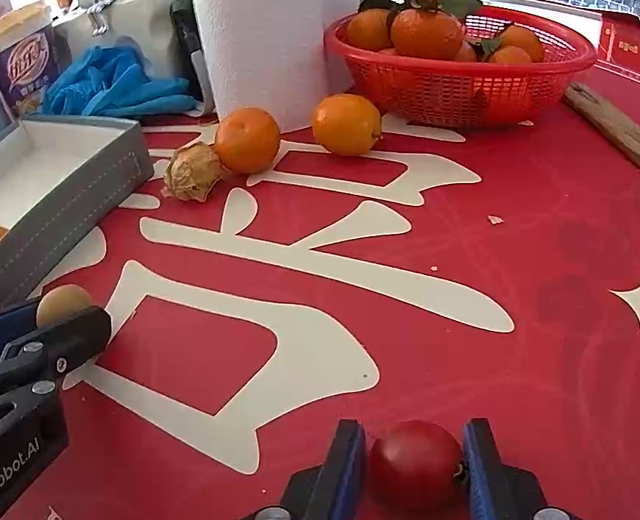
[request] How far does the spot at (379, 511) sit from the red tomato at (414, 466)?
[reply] I get 20 millimetres.
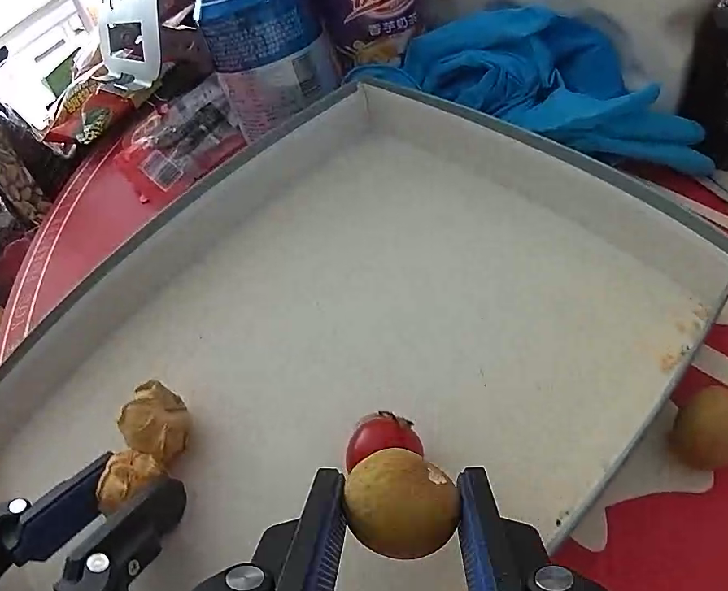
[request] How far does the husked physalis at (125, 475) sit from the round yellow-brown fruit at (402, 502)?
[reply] I get 106 millimetres.
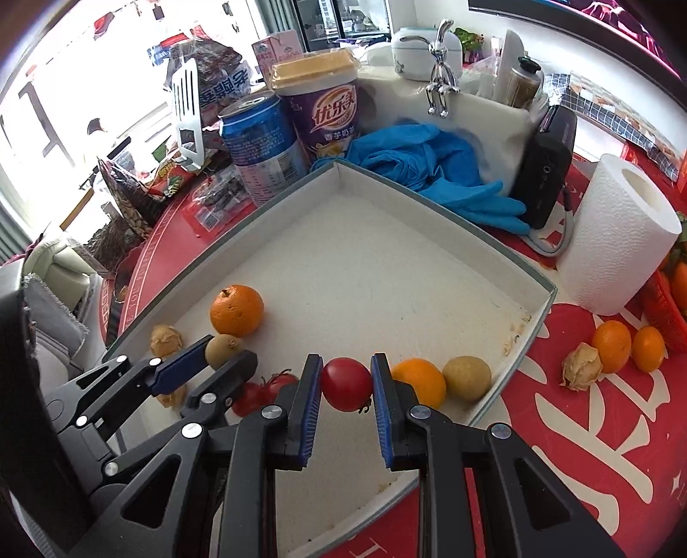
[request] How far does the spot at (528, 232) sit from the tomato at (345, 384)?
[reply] I get 186 millimetres.
